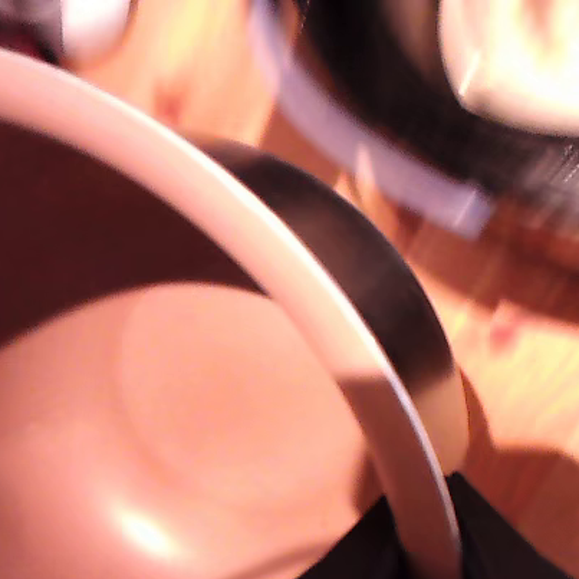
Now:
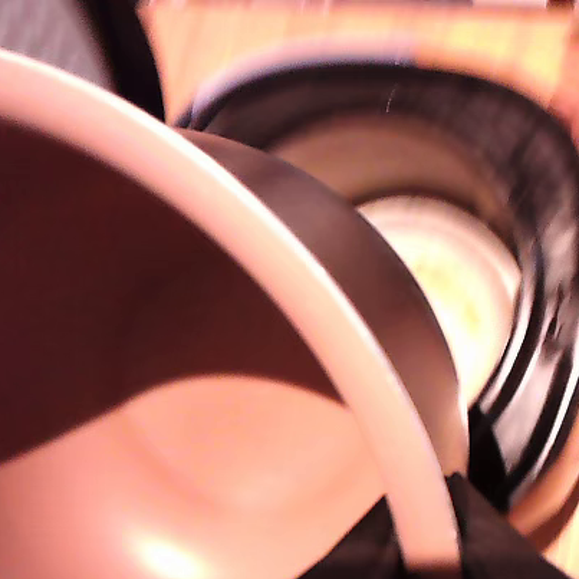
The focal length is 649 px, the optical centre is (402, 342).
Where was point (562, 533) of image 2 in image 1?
out of view
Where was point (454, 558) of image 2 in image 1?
moved
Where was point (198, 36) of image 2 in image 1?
out of view
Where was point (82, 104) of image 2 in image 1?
moved
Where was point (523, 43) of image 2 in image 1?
out of view
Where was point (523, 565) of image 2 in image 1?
on the gripper
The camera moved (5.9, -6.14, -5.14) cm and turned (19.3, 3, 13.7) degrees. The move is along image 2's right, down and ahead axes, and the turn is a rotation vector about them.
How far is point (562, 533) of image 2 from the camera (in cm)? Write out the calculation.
In image 1: out of view, so can't triangulate
Estimated depth ≈ 38.6 cm
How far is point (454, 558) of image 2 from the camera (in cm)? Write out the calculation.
In image 1: it moved, so can't triangulate
Estimated depth ≈ 9.6 cm
